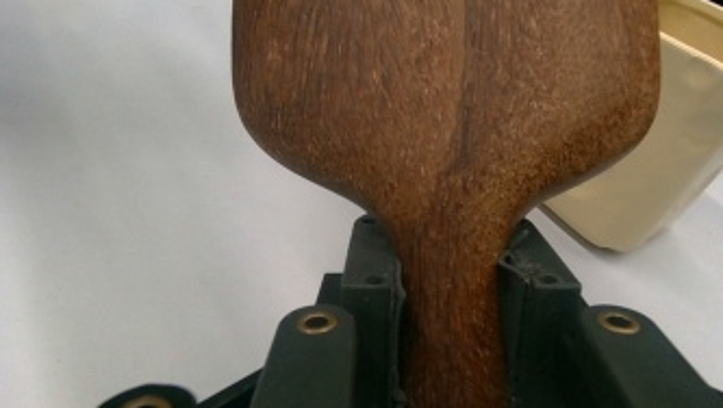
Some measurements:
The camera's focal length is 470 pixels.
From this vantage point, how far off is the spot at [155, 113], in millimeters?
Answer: I'd estimate 275 millimeters.
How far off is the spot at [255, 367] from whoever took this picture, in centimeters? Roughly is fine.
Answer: Around 18 centimeters.
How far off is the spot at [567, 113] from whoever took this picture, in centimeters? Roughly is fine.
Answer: About 8 centimeters from the camera.
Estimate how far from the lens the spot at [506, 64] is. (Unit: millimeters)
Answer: About 85 millimeters from the camera.
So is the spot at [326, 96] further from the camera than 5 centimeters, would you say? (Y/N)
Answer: Y.
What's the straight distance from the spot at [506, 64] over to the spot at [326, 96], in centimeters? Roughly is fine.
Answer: It's about 3 centimeters.
